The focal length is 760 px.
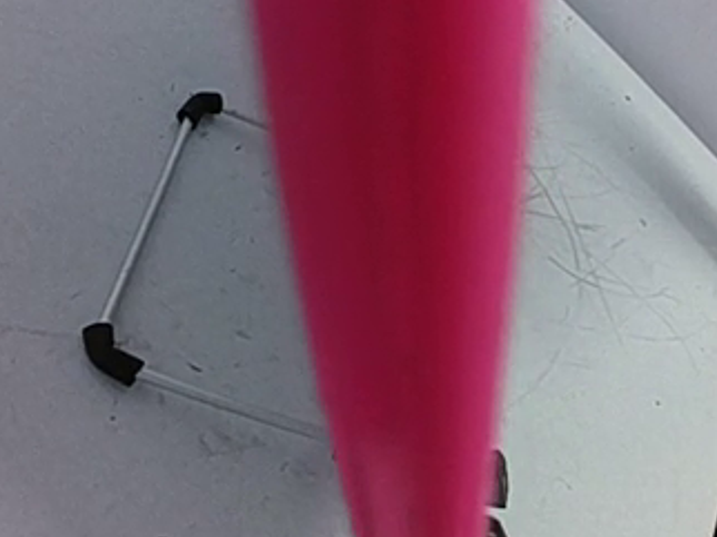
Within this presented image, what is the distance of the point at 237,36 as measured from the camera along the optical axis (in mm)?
412

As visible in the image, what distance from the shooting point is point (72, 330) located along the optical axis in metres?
0.271

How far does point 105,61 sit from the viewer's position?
13.77 inches

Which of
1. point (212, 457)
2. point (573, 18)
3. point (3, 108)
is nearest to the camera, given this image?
point (212, 457)

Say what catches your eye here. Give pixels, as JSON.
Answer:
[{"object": "pink band", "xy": [393, 125]}]

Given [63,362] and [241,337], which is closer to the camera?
[63,362]

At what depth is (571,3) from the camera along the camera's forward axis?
2.379 ft

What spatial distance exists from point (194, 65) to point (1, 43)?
0.341ft

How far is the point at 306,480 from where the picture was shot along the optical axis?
0.287m

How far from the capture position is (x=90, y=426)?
0.836 ft

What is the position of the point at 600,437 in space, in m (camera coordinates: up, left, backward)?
(-0.090, -0.122, -0.373)

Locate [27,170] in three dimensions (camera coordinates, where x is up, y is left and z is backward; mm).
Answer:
(37, 138, -295)

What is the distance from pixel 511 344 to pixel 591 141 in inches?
9.53

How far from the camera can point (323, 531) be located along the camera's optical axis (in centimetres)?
27.8

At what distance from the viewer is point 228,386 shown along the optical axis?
29.4 centimetres

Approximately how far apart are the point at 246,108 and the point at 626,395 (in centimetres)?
26.0

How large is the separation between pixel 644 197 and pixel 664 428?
0.696 ft

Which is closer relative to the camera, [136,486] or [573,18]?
[136,486]
